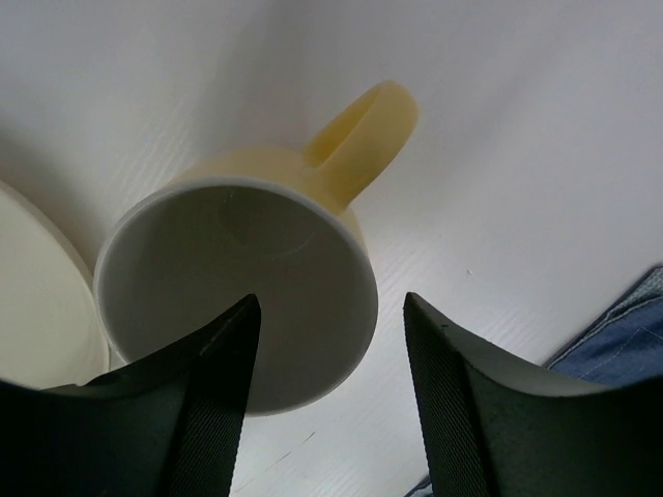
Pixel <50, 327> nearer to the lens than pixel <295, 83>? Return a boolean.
False

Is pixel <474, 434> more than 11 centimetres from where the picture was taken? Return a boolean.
False

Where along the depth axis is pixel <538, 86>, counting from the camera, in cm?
Roughly 19.1 centimetres from the viewpoint.

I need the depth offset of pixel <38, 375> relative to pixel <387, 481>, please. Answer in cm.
Approximately -5.4 centimetres.

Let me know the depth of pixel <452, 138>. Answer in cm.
Roughly 19.9 centimetres from the viewpoint.

